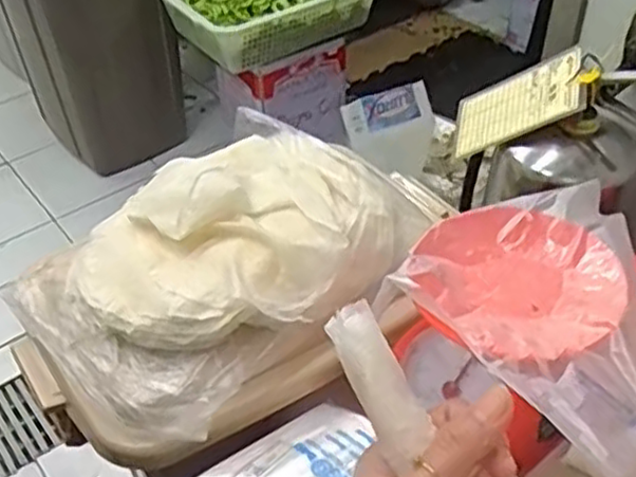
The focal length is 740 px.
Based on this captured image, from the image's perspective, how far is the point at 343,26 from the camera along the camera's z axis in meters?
1.655

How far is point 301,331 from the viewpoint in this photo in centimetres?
70.9

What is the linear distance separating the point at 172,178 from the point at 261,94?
91.9 centimetres

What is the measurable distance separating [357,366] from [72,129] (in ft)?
5.849

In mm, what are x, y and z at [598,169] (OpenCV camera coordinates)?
(337, -82, 914)

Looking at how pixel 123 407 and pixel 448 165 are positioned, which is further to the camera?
pixel 448 165

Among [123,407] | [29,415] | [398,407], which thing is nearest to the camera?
[398,407]

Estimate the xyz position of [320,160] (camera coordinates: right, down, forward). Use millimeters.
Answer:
(3, -86, 819)

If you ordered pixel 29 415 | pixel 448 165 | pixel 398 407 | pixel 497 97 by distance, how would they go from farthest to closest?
1. pixel 29 415
2. pixel 448 165
3. pixel 497 97
4. pixel 398 407

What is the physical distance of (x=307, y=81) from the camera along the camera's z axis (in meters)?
1.711

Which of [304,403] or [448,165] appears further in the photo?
[448,165]

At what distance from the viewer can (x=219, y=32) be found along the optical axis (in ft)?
4.998

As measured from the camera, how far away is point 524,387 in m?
0.528

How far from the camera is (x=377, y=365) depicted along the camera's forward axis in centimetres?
33.6

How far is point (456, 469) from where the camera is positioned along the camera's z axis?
12.16 inches

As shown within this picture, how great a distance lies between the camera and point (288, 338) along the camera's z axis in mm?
704

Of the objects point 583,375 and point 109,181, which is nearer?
point 583,375

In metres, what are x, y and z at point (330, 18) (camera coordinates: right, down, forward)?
(0.026, -0.474, 1.622)

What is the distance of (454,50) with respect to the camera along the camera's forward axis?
7.811 feet

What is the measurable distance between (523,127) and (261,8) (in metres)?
0.842

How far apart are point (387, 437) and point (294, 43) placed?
1379mm

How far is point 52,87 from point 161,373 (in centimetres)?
146.0

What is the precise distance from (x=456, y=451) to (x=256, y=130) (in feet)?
2.067
